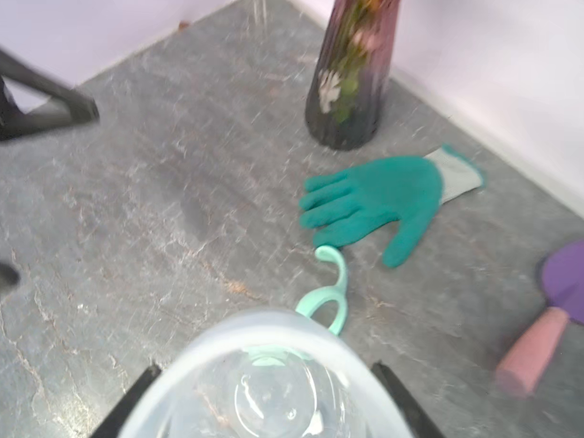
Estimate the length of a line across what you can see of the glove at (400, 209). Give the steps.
True span ≈ 19.0 cm
Edge pixels: (317, 232), (469, 190)
Span in the image = √((469 - 317)² + (232 - 190)²) = 158 px
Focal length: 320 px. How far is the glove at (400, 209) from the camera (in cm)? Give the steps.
Distance = focal length · true span / span in the image = 320 · 19.0 / 158 = 38.5 cm
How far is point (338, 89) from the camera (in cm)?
36.3
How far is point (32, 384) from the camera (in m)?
0.320
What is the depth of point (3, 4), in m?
0.438
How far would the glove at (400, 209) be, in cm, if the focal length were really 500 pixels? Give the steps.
Distance = focal length · true span / span in the image = 500 · 19.0 / 158 = 60.1 cm
